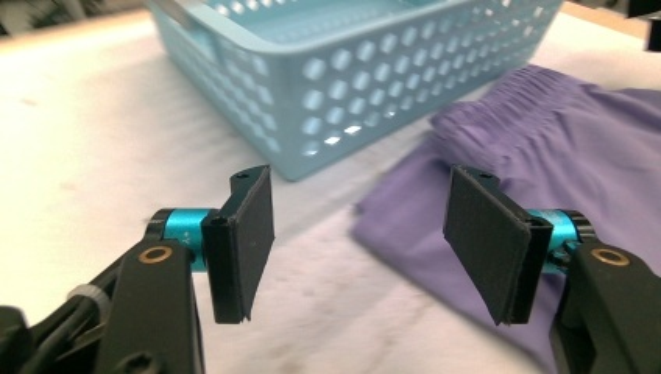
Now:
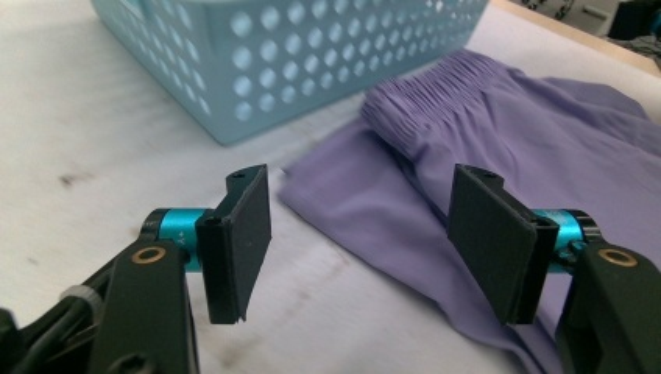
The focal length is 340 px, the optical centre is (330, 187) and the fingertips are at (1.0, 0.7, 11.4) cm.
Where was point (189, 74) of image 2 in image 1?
[260, 115]
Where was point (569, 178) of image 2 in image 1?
out of view
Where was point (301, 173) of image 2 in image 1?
[373, 209]
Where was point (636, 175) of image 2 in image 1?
out of view
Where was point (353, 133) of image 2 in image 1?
[422, 163]
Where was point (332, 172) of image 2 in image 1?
[406, 207]
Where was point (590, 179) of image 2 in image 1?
out of view
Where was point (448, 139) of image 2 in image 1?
[524, 167]
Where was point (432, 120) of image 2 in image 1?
[506, 148]
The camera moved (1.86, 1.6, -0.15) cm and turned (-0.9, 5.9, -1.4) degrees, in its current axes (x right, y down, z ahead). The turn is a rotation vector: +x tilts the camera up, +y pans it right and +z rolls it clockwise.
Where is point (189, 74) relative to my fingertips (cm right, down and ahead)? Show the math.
Match in image 1: (260, 115)
Lens distortion: small
Corrected for the turn = (260, 115) rotated by (0.9, -5.9, 1.4) degrees = (224, 105)
Shift in x = 224 - 189 = 35 px
Pixels from centre = 224 - 330 = -106 px
Depth = (focal length × move right - pixels from centre × move ahead) / shift = (340 × 1.86 - (-106) × (-0.15)) / 35 = (632.4 - 15.9) / 35 = 616.5 / 35 = 17.6 cm
Right of the camera = (x - centre x) × depth / focal length = (189 - 330) × 17.6 / 340 = -7.3 cm
Down from the camera = (y - centre y) × depth / focal length = (74 - 187) × 17.6 / 340 = -5.8 cm
Offset = (right, down, depth) - fingertips = (-7.3, -5.8, 17.6) - (1.0, 0.7, 11.4) = (-8.3, -6.5, 6.2) cm
Between the fingers? no
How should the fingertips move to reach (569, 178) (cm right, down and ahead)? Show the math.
Match in image 1: out of view, so can't triangulate
Depth ≈ 19.6 cm
Right of the camera ≈ 14.0 cm
Down from the camera ≈ -0.5 cm
Offset = (right, down, depth) - fingertips = (14.0, -0.5, 19.6) - (1.0, 0.7, 11.4) = (13.0, -1.2, 8.2) cm
Between the fingers? no
